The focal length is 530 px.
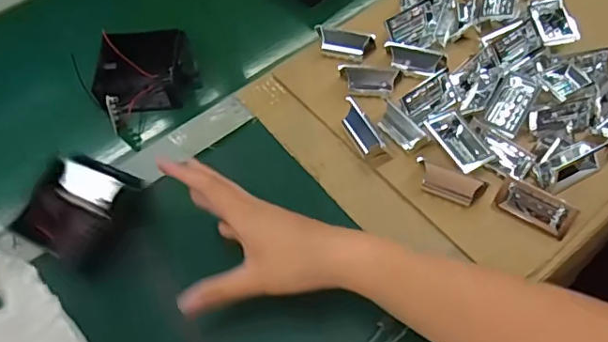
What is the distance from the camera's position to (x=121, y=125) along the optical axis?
574 millimetres

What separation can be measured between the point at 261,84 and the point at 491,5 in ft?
0.931

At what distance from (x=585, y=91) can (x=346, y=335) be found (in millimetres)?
337

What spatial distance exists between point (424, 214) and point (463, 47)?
208mm

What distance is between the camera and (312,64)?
571mm

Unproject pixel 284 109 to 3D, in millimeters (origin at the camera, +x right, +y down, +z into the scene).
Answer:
(-20, -64, 548)

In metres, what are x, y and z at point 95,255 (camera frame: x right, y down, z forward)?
(-0.185, 0.074, 0.475)

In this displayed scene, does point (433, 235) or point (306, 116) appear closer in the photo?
point (433, 235)

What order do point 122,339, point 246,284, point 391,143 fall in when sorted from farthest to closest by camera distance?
point 391,143 → point 122,339 → point 246,284

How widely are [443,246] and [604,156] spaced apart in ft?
0.583

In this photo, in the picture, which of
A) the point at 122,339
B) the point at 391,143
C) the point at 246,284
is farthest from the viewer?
the point at 391,143

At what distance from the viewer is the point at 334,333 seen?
425 mm

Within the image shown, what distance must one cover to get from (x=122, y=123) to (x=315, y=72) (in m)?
0.216

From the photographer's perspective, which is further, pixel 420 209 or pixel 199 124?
pixel 199 124

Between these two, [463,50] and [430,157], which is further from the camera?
[463,50]

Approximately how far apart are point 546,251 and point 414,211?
11.6cm

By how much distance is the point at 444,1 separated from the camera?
0.588 m

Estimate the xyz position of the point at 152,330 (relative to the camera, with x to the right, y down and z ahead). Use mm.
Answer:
(-130, 136, 460)

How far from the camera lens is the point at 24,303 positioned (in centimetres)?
31.3

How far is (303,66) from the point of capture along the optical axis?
1.872 feet

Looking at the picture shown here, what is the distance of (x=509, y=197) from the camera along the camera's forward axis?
473mm

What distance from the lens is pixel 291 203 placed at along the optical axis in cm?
50.0

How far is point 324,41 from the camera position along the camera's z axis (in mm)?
567
